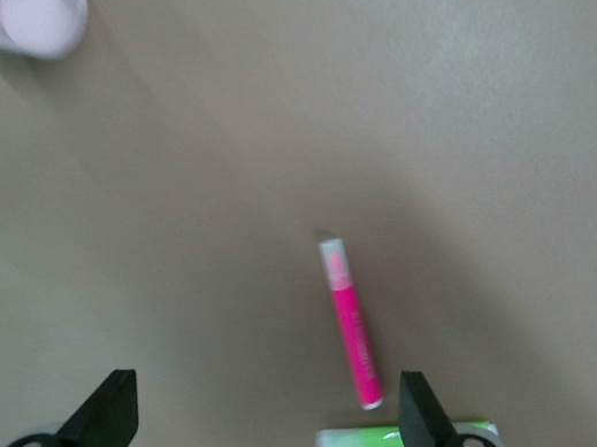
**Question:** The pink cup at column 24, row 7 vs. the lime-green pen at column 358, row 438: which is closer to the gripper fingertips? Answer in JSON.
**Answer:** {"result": "lime-green pen"}

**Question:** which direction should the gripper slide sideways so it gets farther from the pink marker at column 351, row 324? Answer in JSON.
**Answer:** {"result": "left"}

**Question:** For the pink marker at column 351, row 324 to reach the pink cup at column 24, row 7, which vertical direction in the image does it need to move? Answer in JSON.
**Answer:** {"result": "up"}

